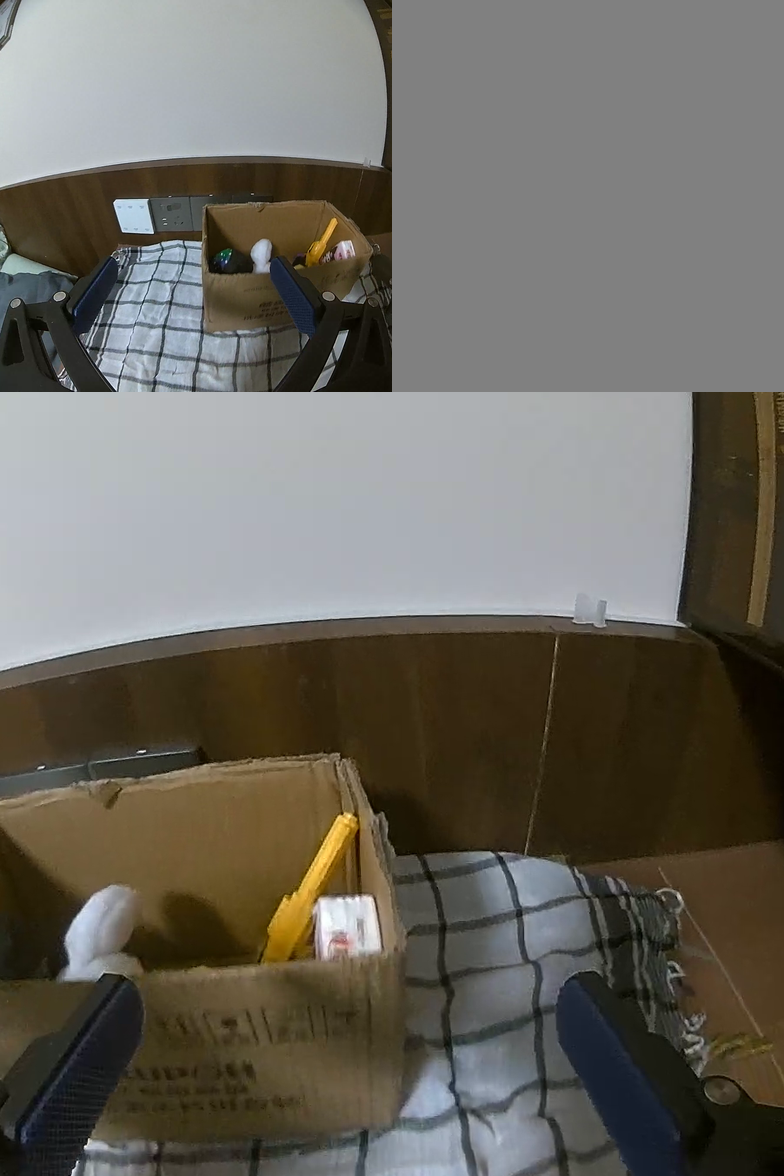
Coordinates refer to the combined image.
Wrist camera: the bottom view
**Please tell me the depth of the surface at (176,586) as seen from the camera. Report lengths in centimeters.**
Maybe 33 centimeters.

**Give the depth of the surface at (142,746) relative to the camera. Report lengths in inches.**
Around 13 inches.

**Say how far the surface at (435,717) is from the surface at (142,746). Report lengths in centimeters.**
Somewhere around 20 centimeters.

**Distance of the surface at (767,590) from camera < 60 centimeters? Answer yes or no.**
yes

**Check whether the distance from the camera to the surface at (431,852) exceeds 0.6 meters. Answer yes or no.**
no

